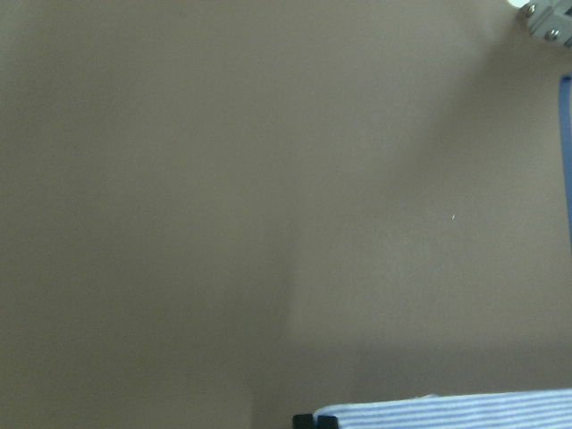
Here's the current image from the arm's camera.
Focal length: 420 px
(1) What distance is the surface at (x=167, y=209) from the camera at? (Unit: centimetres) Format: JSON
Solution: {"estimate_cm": 21.3}
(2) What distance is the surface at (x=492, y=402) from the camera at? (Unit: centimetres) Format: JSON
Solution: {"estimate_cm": 19.5}
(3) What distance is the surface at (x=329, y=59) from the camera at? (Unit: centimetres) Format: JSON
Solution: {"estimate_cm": 27.5}
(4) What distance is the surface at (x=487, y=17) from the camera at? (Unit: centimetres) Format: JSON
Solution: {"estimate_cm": 32.7}
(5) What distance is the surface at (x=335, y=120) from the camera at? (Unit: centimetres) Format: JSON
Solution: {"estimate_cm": 25.8}
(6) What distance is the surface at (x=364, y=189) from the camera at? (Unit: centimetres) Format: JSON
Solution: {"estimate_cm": 24.4}
